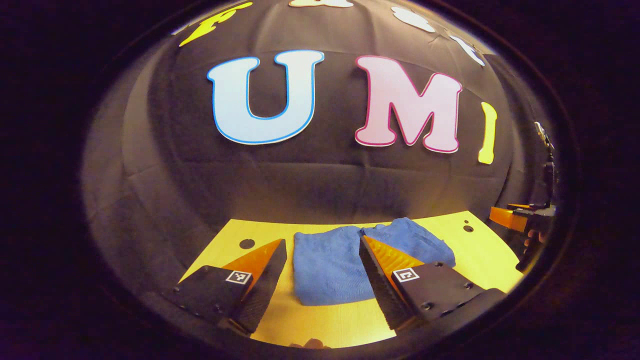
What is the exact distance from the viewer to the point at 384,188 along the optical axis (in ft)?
1.613

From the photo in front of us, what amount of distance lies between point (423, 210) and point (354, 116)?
1.525 ft

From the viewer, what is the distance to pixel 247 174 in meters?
0.481

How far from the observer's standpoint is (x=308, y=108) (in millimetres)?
363

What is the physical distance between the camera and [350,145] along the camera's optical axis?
0.424 m

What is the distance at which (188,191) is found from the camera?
0.502 metres

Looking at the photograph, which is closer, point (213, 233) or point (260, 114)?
point (260, 114)

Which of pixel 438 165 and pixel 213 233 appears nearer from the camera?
pixel 438 165

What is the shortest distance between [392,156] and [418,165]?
10.0 cm

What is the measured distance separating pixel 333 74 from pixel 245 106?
253 mm

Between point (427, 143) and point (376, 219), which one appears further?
point (376, 219)

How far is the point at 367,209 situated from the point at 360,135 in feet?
0.953

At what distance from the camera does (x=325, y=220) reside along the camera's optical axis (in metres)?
0.557

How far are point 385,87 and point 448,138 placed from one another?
10.63 inches

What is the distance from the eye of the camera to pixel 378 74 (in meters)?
0.310

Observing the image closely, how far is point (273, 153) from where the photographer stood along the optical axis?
442mm

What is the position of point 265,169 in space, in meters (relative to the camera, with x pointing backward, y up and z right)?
(-0.472, 0.050, -0.168)

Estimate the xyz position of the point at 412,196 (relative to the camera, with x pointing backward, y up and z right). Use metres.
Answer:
(-0.498, -0.052, 0.330)

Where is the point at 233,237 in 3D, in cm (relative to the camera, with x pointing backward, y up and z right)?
(-48.1, -21.5, -30.7)

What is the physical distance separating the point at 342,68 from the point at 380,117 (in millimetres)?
187

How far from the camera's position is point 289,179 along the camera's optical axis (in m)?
0.489
